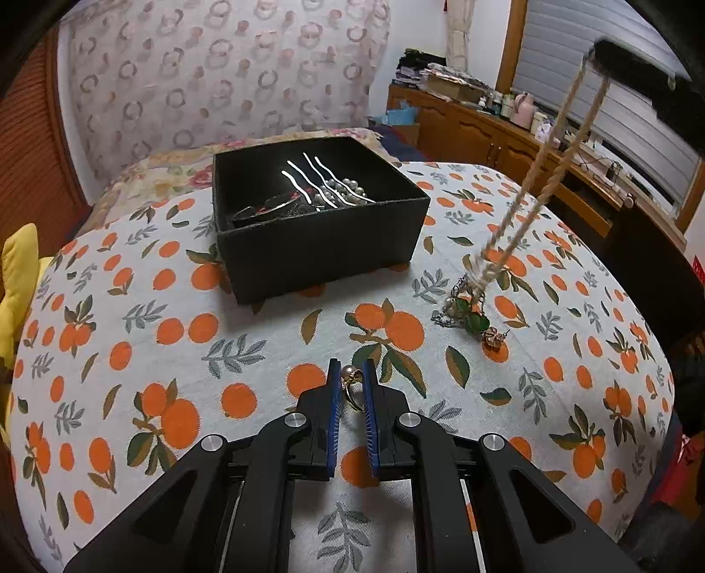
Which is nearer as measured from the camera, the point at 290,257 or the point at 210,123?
the point at 290,257

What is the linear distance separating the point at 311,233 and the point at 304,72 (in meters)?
2.02

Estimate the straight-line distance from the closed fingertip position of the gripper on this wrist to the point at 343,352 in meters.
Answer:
0.02

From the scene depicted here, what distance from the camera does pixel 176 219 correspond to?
0.22m

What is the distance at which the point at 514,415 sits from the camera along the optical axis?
13.1 cm

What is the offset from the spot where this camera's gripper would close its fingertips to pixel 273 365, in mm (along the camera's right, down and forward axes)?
(-42, 1, 9)

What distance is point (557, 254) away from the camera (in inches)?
9.75

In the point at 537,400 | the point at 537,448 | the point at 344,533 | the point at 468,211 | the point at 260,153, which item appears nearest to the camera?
the point at 344,533

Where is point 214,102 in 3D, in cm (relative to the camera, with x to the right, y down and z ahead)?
(-93.0, -133.3, 129.3)

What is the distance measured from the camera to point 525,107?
3.444ft

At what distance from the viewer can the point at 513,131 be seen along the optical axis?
40.13 inches

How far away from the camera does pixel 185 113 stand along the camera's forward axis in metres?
1.24

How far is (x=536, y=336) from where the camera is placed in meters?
0.17

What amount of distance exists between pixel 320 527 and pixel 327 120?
223.0 cm

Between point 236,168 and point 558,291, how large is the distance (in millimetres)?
313

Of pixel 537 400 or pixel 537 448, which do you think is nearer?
pixel 537 448

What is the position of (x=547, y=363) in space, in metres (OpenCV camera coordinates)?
(0.141, 0.046, 0.154)

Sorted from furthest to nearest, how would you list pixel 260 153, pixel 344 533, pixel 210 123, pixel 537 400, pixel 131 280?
pixel 210 123 > pixel 260 153 > pixel 131 280 > pixel 537 400 > pixel 344 533

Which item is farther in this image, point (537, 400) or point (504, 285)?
point (504, 285)

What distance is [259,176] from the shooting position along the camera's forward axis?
8.41 inches

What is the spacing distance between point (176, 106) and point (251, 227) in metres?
1.98

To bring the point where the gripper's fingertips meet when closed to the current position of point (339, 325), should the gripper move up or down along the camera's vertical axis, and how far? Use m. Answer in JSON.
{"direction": "up", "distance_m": 0.020}

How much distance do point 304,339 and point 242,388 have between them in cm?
4.5

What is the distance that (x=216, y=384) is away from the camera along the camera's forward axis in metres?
0.13

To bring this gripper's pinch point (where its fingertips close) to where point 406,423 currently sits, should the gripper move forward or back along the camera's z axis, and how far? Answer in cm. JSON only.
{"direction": "back", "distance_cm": 5.5}

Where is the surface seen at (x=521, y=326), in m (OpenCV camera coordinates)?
(0.127, 0.020, 0.174)

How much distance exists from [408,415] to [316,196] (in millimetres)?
170
